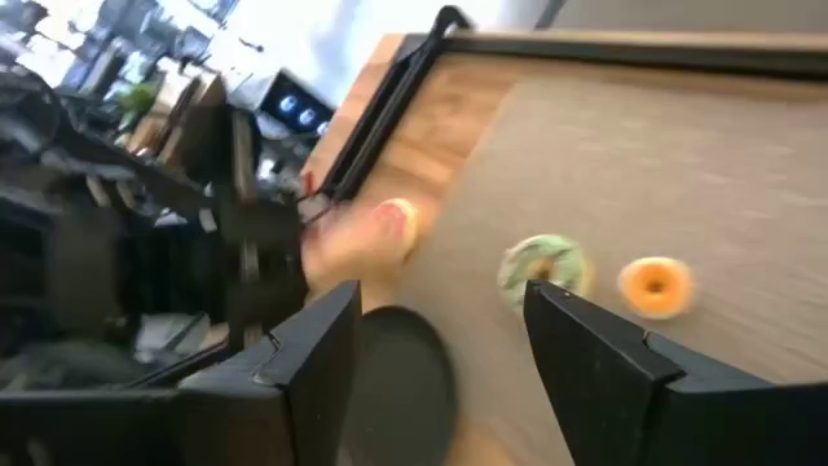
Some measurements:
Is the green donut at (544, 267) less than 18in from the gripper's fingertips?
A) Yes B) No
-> A)
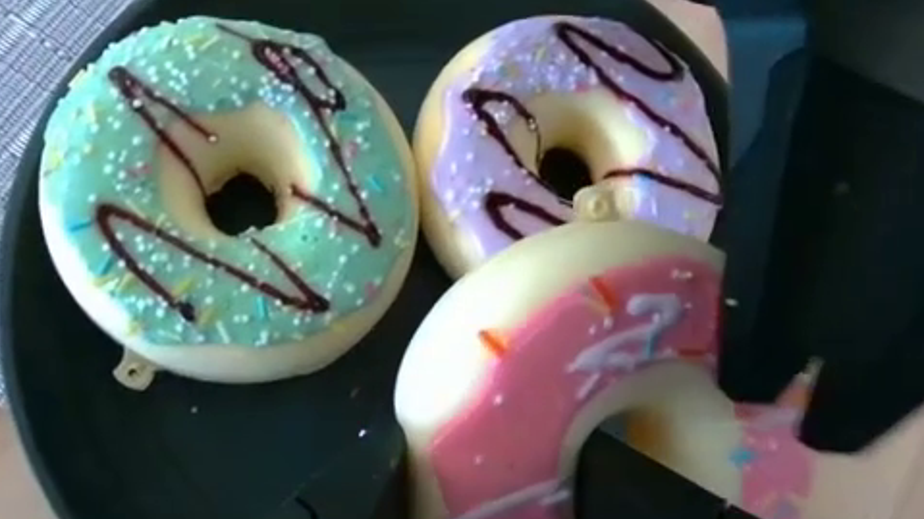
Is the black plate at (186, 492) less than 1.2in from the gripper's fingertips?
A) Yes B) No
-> B)
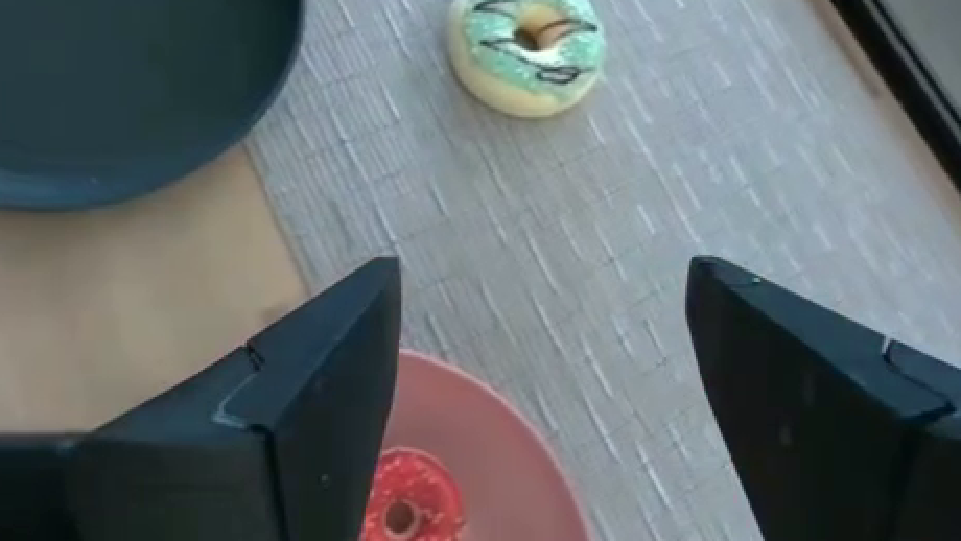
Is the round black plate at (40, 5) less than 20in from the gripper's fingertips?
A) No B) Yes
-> B)
